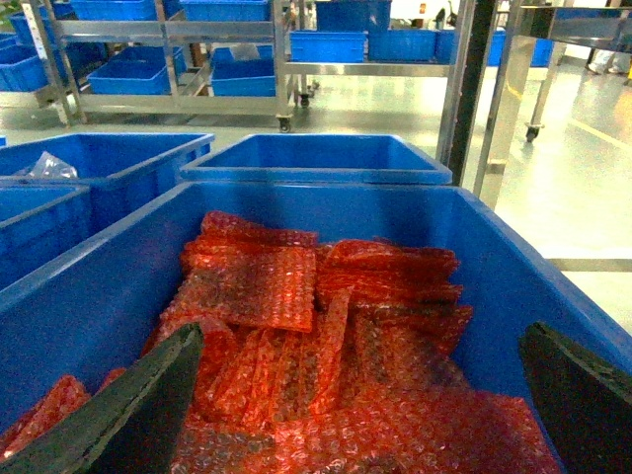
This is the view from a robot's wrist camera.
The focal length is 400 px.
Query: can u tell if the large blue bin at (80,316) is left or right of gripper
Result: left
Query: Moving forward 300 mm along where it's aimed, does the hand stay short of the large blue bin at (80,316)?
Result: no
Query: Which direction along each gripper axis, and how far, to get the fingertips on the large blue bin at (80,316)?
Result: left: 185 mm / down: 116 mm / forward: 140 mm
